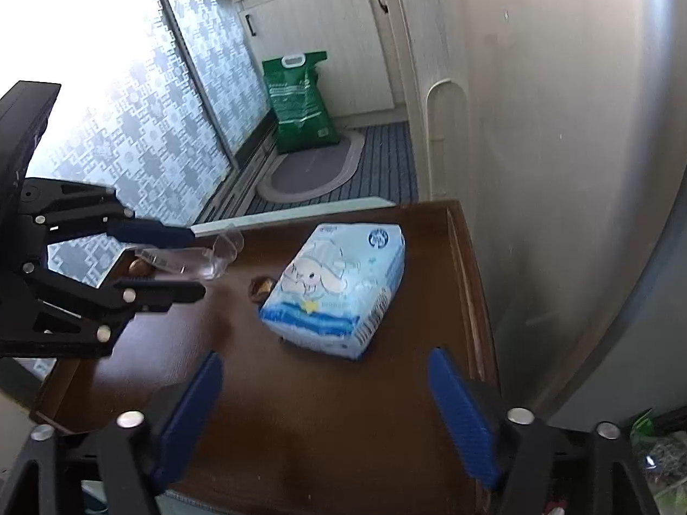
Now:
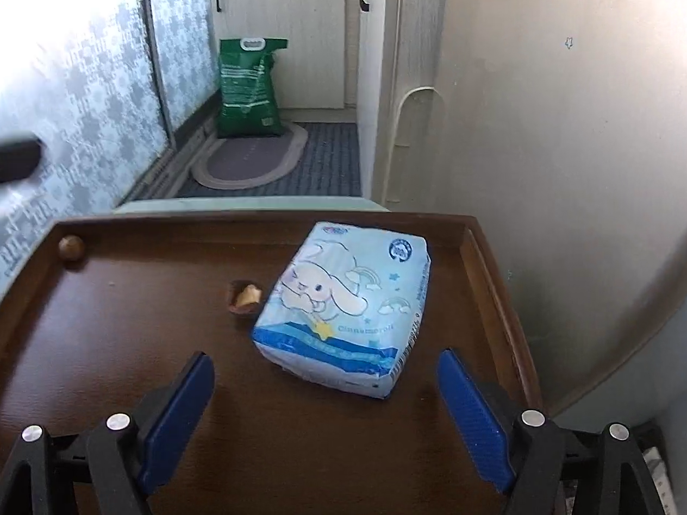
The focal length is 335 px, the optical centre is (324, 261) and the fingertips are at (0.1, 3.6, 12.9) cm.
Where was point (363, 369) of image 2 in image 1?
[333, 333]
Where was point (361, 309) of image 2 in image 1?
[342, 288]
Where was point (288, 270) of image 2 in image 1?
[290, 264]
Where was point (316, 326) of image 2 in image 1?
[304, 304]
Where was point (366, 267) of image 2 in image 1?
[350, 255]
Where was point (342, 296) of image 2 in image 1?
[329, 279]
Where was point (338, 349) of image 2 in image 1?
[319, 319]
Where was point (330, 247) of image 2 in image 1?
[321, 243]
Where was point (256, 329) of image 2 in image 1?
[262, 310]
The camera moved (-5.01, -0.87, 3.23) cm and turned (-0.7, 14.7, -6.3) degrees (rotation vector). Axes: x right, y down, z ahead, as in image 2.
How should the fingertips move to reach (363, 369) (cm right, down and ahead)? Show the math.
In image 1: (333, 333)
Lens distortion: small
Without the rotation = (333, 333) rotated by (0.7, -14.7, 6.3) degrees = (238, 327)
Parallax in x = 238 - 363 = -125 px
Pixels from centre = 238 - 324 = -86 px
Depth = (focal length * move right - pixels from centre * move ahead) / parallax = (335 * (-5.01) - (-86) * 3.23) / (-125) = (-1678.35 - (-277.78)) / (-125) = -1400.57 / (-125) = 11.2 cm
Right of the camera: about 1.3 cm
Down from the camera: about 3.8 cm
From the fingertips = (right, down, depth) - fingertips = (1.3, 3.8, 11.2) - (0.1, 3.6, 12.9) = (1.2, 0.2, -1.7) cm
Between the fingers? yes
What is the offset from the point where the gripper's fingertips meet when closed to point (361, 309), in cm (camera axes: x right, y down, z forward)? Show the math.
In image 1: (342, 288)
Lens distortion: small
Without the rotation = (342, 288) rotated by (0.7, -14.7, 6.3) degrees = (252, 281)
Parallax in x = 252 - 361 = -109 px
Pixels from centre = 252 - 324 = -72 px
Depth = (focal length * move right - pixels from centre * move ahead) / parallax = (335 * (-5.01) - (-72) * 3.23) / (-109) = (-1678.35 - (-232.56)) / (-109) = -1445.79 / (-109) = 13.3 cm
Right of the camera = (x - centre x) * depth / focal length = (361 - 324) * 13.3 / 335 = 1.5 cm
Down from the camera = (y - centre y) * depth / focal length = (309 - 261) * 13.3 / 335 = 1.9 cm
From the fingertips = (right, down, depth) - fingertips = (1.5, 1.9, 13.3) - (0.1, 3.6, 12.9) = (1.4, -1.7, 0.4) cm
Between the fingers? maybe
